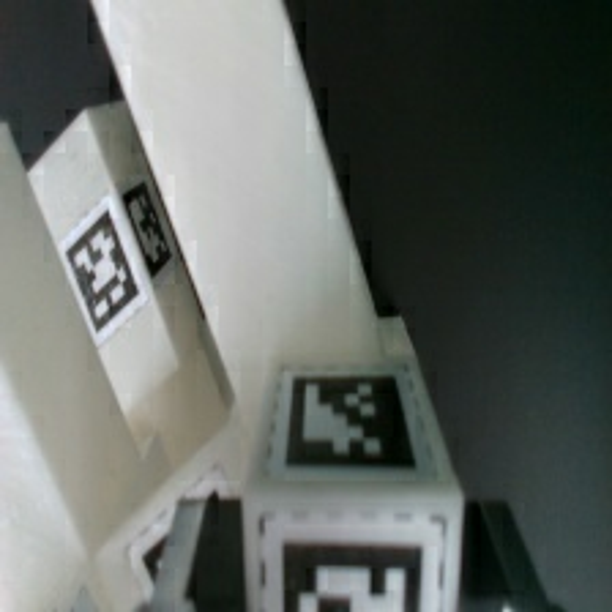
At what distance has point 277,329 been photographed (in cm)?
9.3

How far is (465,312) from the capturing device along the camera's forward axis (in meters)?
0.187

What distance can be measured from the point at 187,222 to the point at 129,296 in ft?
0.259

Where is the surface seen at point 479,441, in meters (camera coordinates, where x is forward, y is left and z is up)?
(0.196, -0.077, -0.036)

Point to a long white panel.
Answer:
(233, 165)

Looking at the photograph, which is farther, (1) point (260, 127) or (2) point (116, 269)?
(2) point (116, 269)

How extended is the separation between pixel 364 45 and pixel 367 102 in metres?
0.012

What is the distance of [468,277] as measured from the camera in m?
0.185

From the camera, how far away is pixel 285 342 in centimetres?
9.3

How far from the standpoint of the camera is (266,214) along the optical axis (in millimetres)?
89

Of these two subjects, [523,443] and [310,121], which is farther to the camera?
[523,443]

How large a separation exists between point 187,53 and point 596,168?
171mm

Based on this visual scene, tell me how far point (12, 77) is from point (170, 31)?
0.128 metres

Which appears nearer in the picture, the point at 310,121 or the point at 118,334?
the point at 310,121

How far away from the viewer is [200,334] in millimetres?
181

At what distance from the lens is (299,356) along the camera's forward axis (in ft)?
0.306

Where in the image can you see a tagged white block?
(348,465)

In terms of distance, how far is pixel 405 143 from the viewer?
0.176 m

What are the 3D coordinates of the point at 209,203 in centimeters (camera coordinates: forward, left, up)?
(8.9, 2.1, 1.1)
